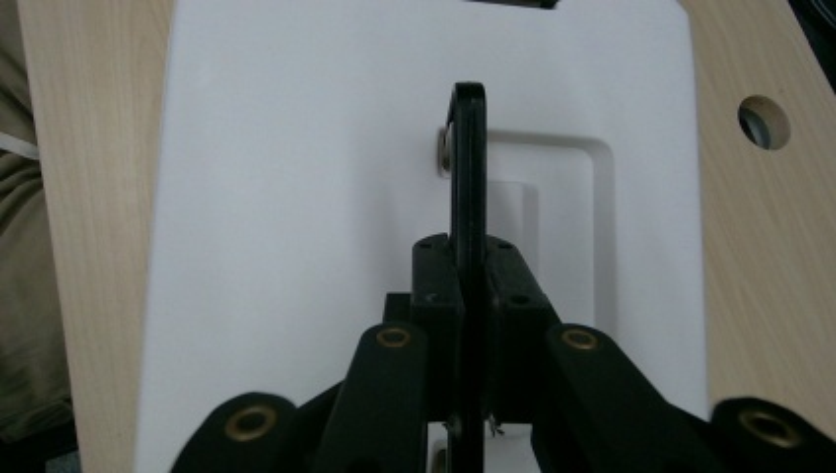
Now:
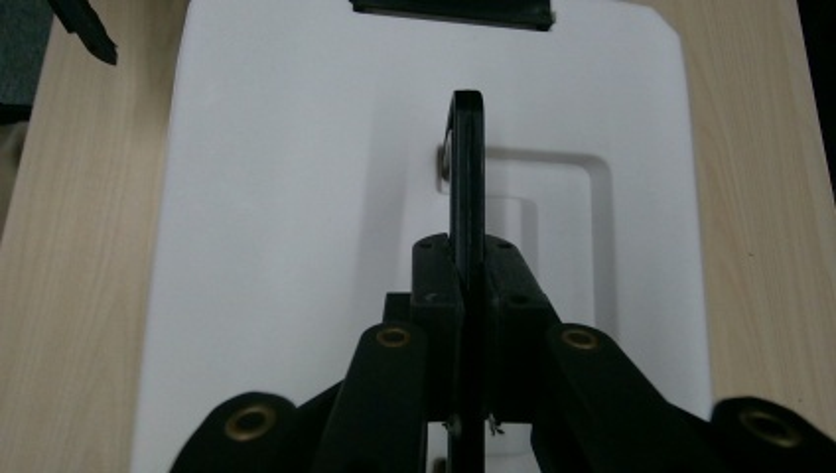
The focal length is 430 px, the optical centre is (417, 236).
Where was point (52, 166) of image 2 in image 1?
out of view
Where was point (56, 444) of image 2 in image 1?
[125, 105]
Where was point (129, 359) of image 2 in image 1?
[163, 36]
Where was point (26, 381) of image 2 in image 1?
[80, 65]
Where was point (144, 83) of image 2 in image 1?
out of view
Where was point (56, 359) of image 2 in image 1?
[99, 45]
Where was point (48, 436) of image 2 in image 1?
[116, 101]
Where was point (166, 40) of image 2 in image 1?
out of view
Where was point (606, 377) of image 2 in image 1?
on the gripper
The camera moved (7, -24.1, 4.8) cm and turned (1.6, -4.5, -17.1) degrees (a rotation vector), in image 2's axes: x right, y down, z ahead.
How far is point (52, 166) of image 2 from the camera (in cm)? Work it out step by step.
In image 1: out of view, so can't triangulate
Depth ≈ 26.9 cm
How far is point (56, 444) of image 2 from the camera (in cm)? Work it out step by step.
In image 1: (125, 105)
Lens distortion: small
Corrected for the turn = (125, 105) rotated by (-1.6, 4.5, 17.1) degrees = (220, 53)
Shift in y = 53 − 444 = -391 px
Pixels from centre = 53 − 236 = -183 px
Depth = (focal length × move down − pixels from centre × move ahead) ÷ shift = (430 × (-24.1) − (-183) × 4.8) ÷ (-391) = (-10363 − (-878.4)) ÷ (-391) = -9484.6 ÷ (-391) = 24.3 cm
